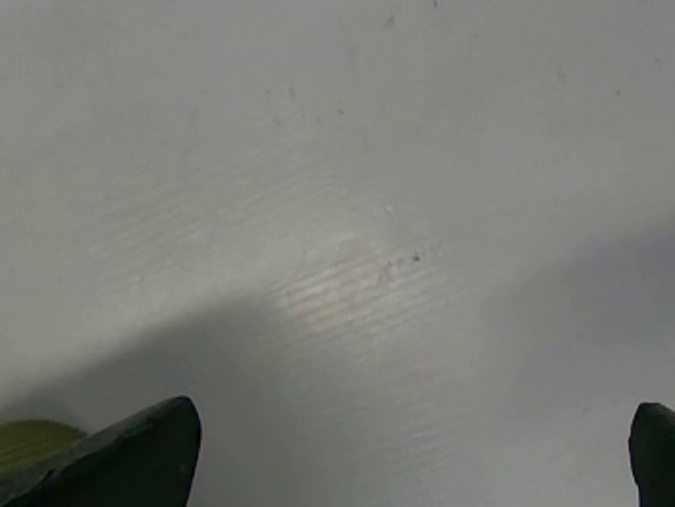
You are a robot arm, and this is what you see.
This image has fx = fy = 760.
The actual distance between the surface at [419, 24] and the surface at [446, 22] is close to 1 cm.
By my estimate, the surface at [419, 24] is 32 cm from the camera.
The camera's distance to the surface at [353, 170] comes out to 33 cm.
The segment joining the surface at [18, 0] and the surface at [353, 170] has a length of 17 cm.
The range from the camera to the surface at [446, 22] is 31 cm.
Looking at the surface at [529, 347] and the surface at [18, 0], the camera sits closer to the surface at [529, 347].
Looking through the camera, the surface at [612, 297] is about 30 cm away.
